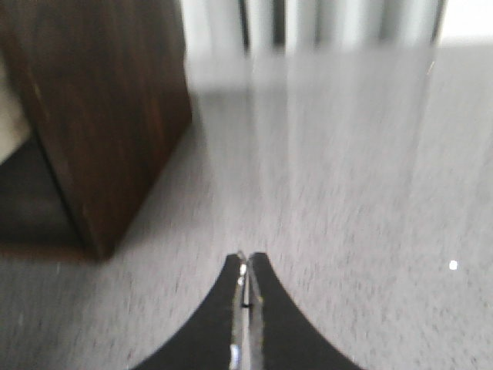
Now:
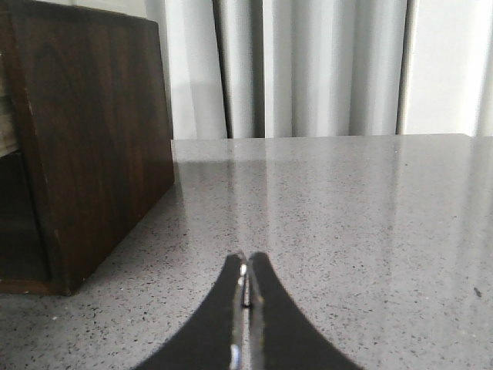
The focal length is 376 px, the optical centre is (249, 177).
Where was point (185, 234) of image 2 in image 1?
[208, 186]
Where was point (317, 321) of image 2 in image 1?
[341, 290]
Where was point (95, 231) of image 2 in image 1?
[120, 197]
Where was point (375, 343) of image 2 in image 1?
[398, 316]
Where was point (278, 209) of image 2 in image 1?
[301, 154]
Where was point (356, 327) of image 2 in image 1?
[379, 299]
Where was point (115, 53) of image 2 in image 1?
out of view
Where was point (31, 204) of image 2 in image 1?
[55, 187]
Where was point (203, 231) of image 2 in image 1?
[226, 183]
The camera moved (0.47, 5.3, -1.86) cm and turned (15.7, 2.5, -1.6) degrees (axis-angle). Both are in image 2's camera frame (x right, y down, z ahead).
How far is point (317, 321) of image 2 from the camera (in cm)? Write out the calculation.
In image 1: (341, 290)
Lens distortion: small
Corrected for the turn = (341, 290) rotated by (-15.7, -2.5, 1.6) degrees = (330, 417)
Parallax in y = 417 - 321 = 96 px
Pixels from centre = 417 - 177 = 240 px
Depth = (focal length * move down - pixels from centre * move ahead) / parallax = (376 * 5.3 - 240 * (-1.86)) / 96 = (1992.8 - (-446.4)) / 96 = 2439.2 / 96 = 25.4 cm
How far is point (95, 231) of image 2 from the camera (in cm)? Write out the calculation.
In image 1: (120, 197)
Lens distortion: small
Corrected for the turn = (120, 197) rotated by (-15.7, -2.5, 1.6) degrees = (92, 302)
Parallax in y = 302 - 231 = 71 px
Pixels from centre = 302 - 177 = 125 px
Depth = (focal length * move down - pixels from centre * move ahead) / parallax = (376 * 5.3 - 125 * (-1.86)) / 71 = (1992.8 - (-232.5)) / 71 = 2225.3 / 71 = 31.3 cm
